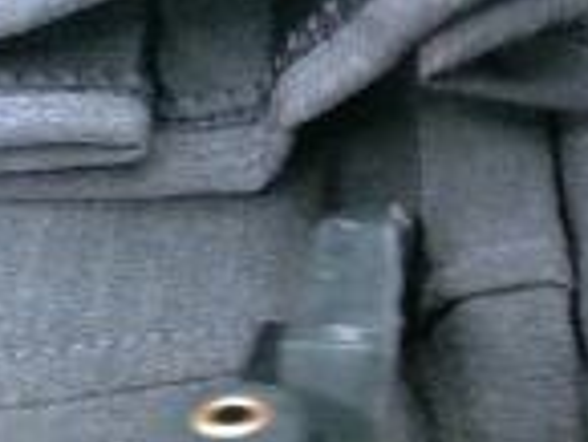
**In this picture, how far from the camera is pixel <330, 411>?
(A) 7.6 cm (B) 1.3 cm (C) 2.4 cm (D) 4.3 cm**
A

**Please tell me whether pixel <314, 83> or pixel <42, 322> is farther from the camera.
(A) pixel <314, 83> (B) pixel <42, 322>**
B

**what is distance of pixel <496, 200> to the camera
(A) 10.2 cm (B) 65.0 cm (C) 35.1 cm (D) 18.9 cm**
A

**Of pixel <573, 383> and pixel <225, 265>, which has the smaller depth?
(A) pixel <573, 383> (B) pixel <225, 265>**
A

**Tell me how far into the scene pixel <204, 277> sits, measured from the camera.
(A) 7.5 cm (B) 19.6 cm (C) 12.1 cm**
C

